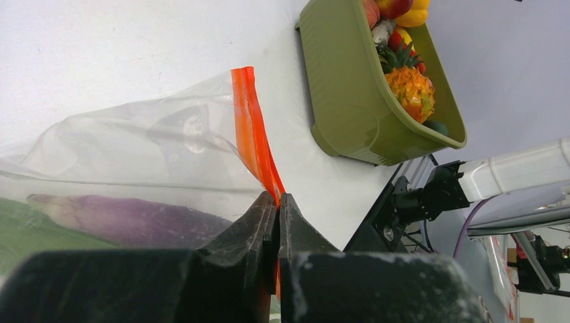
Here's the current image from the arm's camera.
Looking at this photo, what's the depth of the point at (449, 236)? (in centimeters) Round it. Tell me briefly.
Looks like 73 cm.
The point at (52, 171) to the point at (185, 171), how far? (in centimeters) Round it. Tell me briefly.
roughly 12 cm
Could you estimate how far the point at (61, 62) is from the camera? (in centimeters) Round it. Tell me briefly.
I'd say 30 cm.
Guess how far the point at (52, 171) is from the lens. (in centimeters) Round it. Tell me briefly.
It's roughly 26 cm from the lens.
